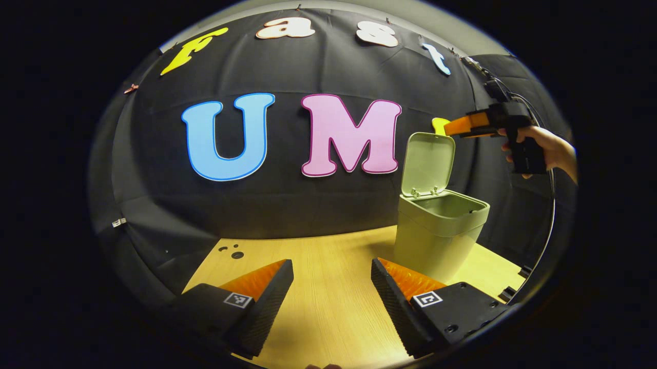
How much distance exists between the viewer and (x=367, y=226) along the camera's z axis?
67.1cm

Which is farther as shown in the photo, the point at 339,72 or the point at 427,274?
the point at 339,72

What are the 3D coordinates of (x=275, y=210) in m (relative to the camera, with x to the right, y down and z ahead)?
(-0.194, 0.089, 0.566)

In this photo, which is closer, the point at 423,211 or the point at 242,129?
the point at 423,211

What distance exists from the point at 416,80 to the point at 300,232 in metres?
0.896

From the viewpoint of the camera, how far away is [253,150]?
1.504ft

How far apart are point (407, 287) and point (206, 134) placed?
2.005ft

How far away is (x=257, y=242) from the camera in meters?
0.612

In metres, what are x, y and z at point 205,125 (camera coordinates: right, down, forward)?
(-0.403, -0.231, 0.380)

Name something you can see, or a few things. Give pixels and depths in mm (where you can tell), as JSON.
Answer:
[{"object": "wooden table", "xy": [328, 307], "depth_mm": 316}, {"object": "pale green garbage bin", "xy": [438, 239], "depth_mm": 262}, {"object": "cable", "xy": [553, 206]}]

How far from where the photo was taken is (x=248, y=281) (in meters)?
0.091

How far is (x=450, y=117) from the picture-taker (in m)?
0.576

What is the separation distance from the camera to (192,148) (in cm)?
39.0

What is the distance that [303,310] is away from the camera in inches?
11.88

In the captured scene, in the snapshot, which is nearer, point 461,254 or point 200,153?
point 461,254

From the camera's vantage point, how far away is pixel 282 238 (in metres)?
0.631

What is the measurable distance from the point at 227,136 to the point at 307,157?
0.906 ft

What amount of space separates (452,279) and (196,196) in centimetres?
95.6
